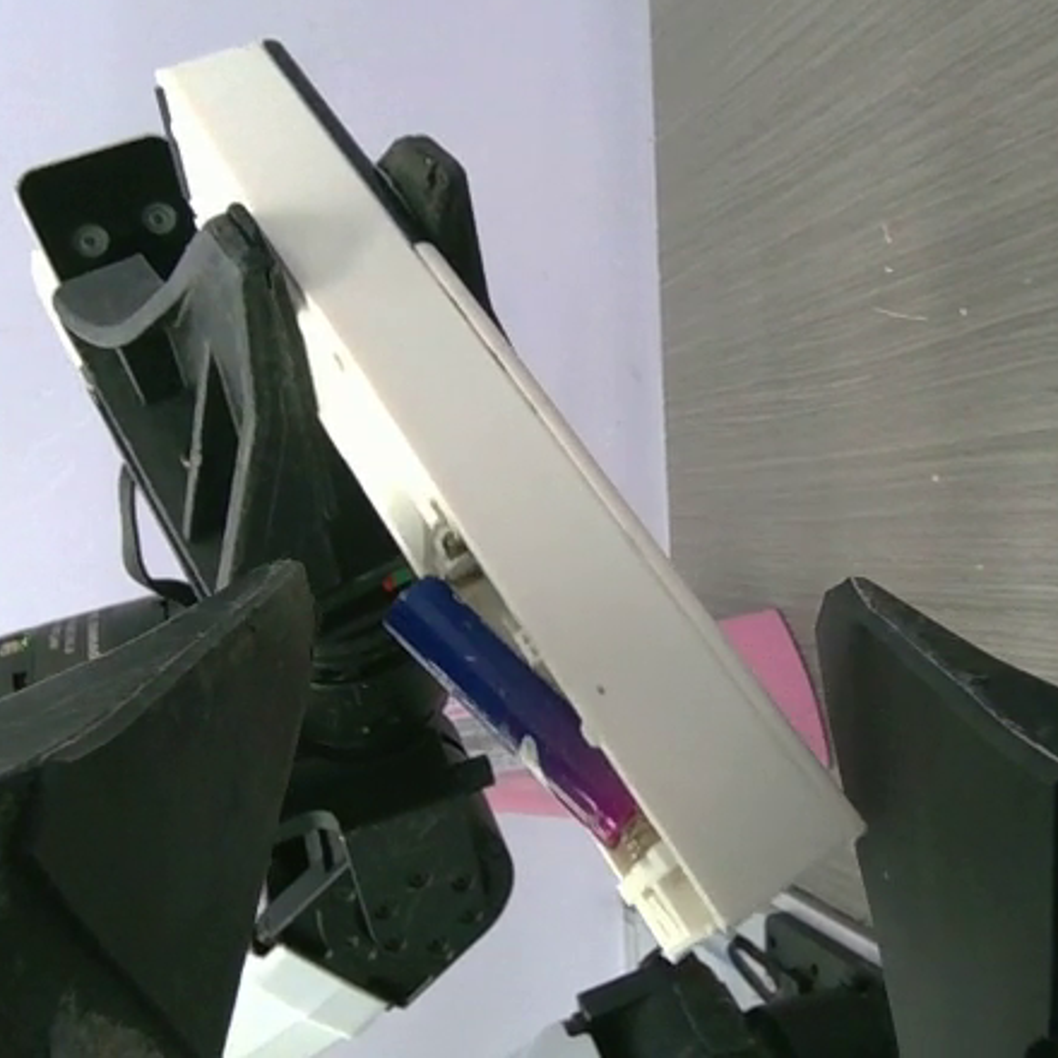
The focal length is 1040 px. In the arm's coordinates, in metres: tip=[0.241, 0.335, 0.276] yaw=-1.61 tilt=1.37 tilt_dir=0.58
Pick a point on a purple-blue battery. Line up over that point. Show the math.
Purple-blue battery: pixel (510, 710)
Where the gripper would land: (563, 601)
Error right in the picture ~ 0.012 m (as if seen from straight overhead; perspective puts the point's pixel left of the landing spot)
Error up in the picture ~ -0.013 m
Picture right, in the arm's axes = (cos(yaw), sin(yaw)) = (cos(-1.61), sin(-1.61)) = (-0.039, -0.999)
Picture up, in the arm's axes = (-sin(yaw), cos(yaw)) = (0.999, -0.039)
Move = error right * picture right + error up * picture up = 0.012 * (-0.039, -0.999) + (-0.013) * (0.999, -0.039) = (-0.013, -0.011) m
New position = tip + move = (0.241, 0.335) + (-0.013, -0.011) = (0.228, 0.324) m
Length of the move = sqrt((-0.013)**2 + (-0.011)**2) = 0.017 m
Lined up already (within 0.02 m)? 0.017 < 0.02, so yes
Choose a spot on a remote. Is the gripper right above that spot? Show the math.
Remote: pixel (520, 506)
Where the gripper would land: (563, 601)
Error right in the picture ~ 0.015 m (as if seen from straight overhead; perspective puts the point's pixel left of the landing spot)
Error up in the picture ~ 0.014 m
Picture right, in the arm's axes = (cos(yaw), sin(yaw)) = (cos(-1.61), sin(-1.61)) = (-0.039, -0.999)
Picture up, in the arm's axes = (-sin(yaw), cos(yaw)) = (0.999, -0.039)
Move = error right * picture right + error up * picture up = 0.015 * (-0.039, -0.999) + 0.014 * (0.999, -0.039) = (0.013, -0.016) m
New position = tip + move = (0.241, 0.335) + (0.013, -0.016) = (0.254, 0.319) m
Length of the move = sqrt(0.013**2 + (-0.016)**2) = 0.021 m
Lined up (within 0.02 m)? 0.021 >= 0.02, so no
